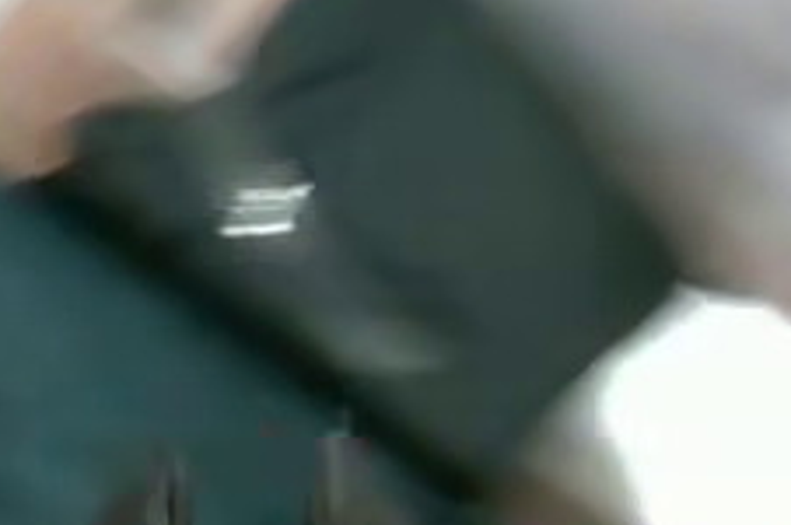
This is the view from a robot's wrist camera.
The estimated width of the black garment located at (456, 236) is 0.109 meters.
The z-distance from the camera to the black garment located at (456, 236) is 0.266 meters.
